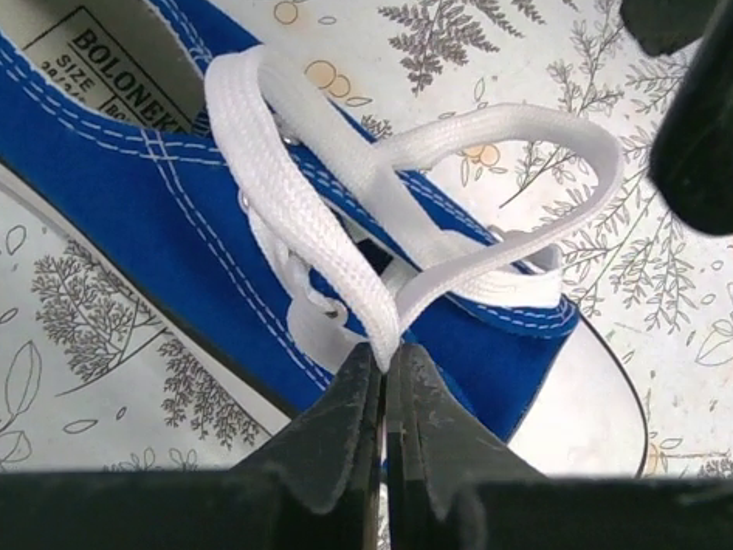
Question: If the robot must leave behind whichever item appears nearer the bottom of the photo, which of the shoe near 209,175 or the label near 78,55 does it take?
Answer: the label

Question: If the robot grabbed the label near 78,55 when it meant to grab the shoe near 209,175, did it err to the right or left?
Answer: left

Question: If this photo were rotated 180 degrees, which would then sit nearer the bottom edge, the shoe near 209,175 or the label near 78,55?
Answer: the label

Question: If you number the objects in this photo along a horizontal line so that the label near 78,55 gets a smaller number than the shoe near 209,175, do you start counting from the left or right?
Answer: left

